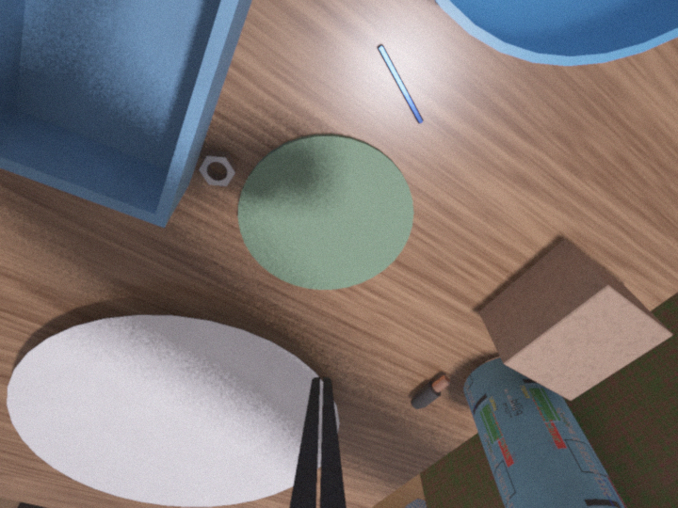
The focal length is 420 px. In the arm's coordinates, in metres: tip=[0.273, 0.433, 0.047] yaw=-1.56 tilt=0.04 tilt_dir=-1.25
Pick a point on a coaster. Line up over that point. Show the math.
Coaster: at (325, 212)
Spot straight below the gripper: (318, 215)
Offset right in the image ≈ 0.004 m
Offset up in the image ≈ 0.003 m
Image right, in the arm's axes = (cos(yaw), sin(yaw)) = (cos(-1.56), sin(-1.56)) = (0.011, -1.000)
Image up, in the arm's axes = (-sin(yaw), cos(yaw)) = (1.000, 0.011)
Move = offset right × image right + offset up × image up = 0.004 × (0.011, -1.000) + 0.003 × (1.000, 0.011) = (0.003, -0.004) m
New position = tip + move = (0.273, 0.433) + (0.003, -0.004) = (0.276, 0.429) m
Distance to move = √(0.003² + (-0.004)²) = 0.005 m
Already lined up (within 0.02 m)? 0.005 < 0.02, so yes
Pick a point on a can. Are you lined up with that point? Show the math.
Can: at (535, 443)
Spot straight below the gripper: (318, 215)
Offset right in the image ≈ 0.138 m
Offset up in the image ≈ -0.121 m
Image right, in the arm's axes = (cos(yaw), sin(yaw)) = (cos(-1.56), sin(-1.56)) = (0.011, -1.000)
Image up, in the arm's axes = (-sin(yaw), cos(yaw)) = (1.000, 0.011)
Move = offset right × image right + offset up × image up = 0.138 × (0.011, -1.000) + (-0.121) × (1.000, 0.011) = (-0.119, -0.139) m
New position = tip + move = (0.273, 0.433) + (-0.119, -0.139) = (0.154, 0.294) m
Distance to move = √((-0.119)² + (-0.139)²) = 0.183 m
Lined up (within 0.02 m)? 0.183 ≥ 0.02, so no
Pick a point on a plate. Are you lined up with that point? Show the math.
Plate: at (165, 409)
Spot straight below the gripper: (318, 215)
Offset right in the image ≈ -0.119 m
Offset up in the image ≈ -0.179 m
Image right, in the arm's axes = (cos(yaw), sin(yaw)) = (cos(-1.56), sin(-1.56)) = (0.011, -1.000)
Image up, in the arm's axes = (-sin(yaw), cos(yaw)) = (1.000, 0.011)
Move = offset right × image right + offset up × image up = -0.119 × (0.011, -1.000) + (-0.179) × (1.000, 0.011) = (-0.180, 0.117) m
New position = tip + move = (0.273, 0.433) + (-0.180, 0.117) = (0.093, 0.550) m
Distance to move = √((-0.180)² + 0.117²) = 0.215 m
Lined up (within 0.02 m)? 0.215 ≥ 0.02, so no
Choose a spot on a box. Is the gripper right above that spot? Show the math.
Box: at (570, 323)
Spot straight below the gripper: (318, 215)
Offset right in the image ≈ 0.145 m
Offset up in the image ≈ -0.044 m
Image right, in the arm's axes = (cos(yaw), sin(yaw)) = (cos(-1.56), sin(-1.56)) = (0.011, -1.000)
Image up, in the arm's axes = (-sin(yaw), cos(yaw)) = (1.000, 0.011)
Move = offset right × image right + offset up × image up = 0.145 × (0.011, -1.000) + (-0.044) × (1.000, 0.011) = (-0.042, -0.145) m
New position = tip + move = (0.273, 0.433) + (-0.042, -0.145) = (0.231, 0.288) m
Distance to move = √((-0.042)² + (-0.145)²) = 0.151 m
Lined up (within 0.02 m)? 0.151 ≥ 0.02, so no
